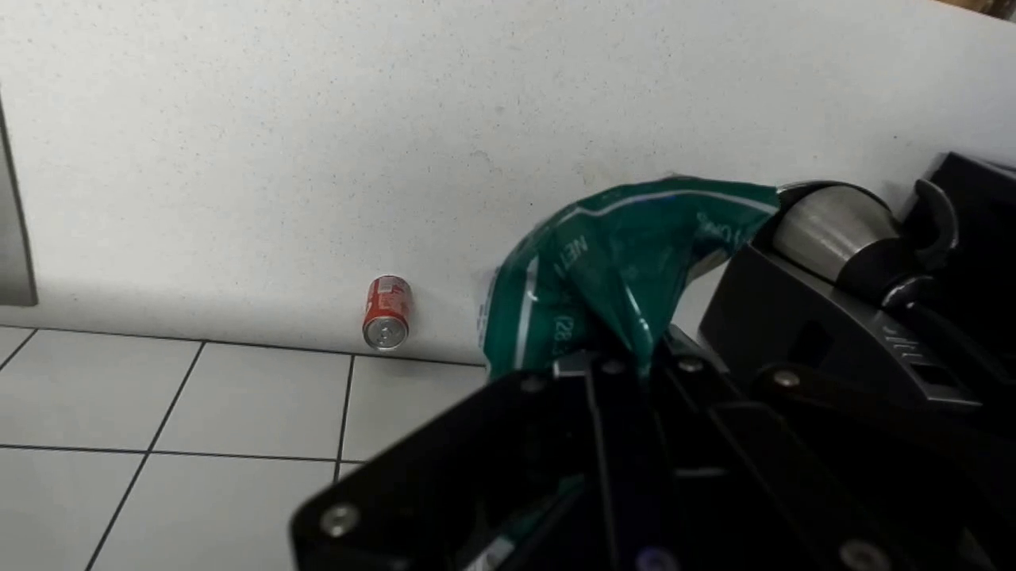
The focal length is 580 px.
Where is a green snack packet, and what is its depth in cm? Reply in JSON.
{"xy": [590, 280], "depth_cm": 14.1}
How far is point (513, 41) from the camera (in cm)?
66.8
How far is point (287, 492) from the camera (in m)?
0.636
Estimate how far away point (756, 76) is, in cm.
73.2
